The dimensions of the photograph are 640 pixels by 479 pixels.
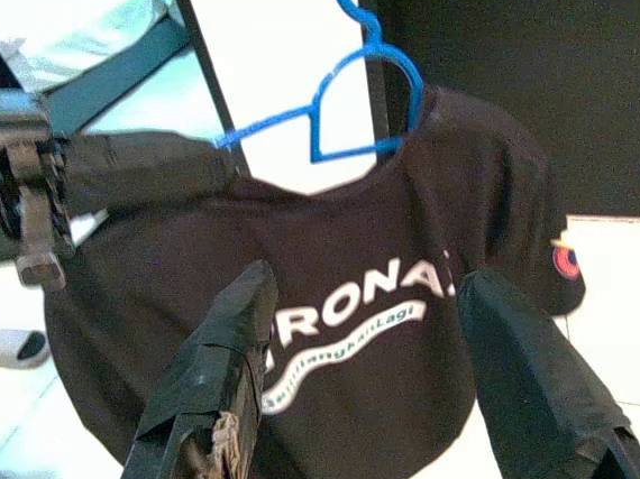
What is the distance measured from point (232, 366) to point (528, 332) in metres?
0.050

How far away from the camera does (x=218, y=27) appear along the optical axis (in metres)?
0.827

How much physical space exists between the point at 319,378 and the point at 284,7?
2.128 feet

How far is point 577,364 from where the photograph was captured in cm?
7.2

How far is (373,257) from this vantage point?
1.173ft

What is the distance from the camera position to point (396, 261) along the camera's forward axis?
1.196ft

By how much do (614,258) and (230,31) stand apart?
0.878 metres

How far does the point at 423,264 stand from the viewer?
367mm

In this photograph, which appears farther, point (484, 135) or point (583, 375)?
point (484, 135)

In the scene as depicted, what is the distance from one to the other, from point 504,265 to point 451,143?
0.469 feet

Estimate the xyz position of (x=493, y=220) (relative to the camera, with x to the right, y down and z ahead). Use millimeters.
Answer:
(139, -16, 360)

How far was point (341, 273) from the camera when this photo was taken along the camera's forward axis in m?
0.355

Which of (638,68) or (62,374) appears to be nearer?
(62,374)

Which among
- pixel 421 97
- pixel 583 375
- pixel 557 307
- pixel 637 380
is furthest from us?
pixel 637 380

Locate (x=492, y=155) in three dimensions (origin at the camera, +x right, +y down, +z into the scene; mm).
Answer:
(121, -59, 314)

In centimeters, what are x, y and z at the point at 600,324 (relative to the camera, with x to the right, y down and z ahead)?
(51.3, 15.6, 82.1)

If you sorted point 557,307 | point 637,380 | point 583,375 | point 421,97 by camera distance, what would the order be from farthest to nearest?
point 637,380 → point 557,307 → point 421,97 → point 583,375

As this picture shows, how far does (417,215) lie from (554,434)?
27.7 centimetres

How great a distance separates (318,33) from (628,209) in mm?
756

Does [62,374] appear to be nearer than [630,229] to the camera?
Yes

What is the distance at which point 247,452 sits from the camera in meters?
0.074

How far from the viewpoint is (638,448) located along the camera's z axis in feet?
0.202

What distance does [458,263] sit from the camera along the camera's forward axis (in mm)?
379
